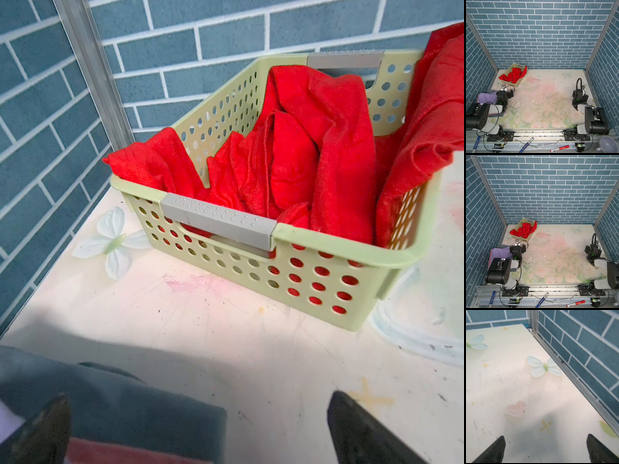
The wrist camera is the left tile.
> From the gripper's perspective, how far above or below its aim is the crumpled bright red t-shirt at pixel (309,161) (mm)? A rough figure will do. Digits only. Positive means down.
-48
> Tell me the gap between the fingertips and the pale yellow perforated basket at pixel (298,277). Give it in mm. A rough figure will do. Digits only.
107
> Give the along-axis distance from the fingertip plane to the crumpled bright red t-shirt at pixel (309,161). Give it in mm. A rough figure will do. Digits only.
180
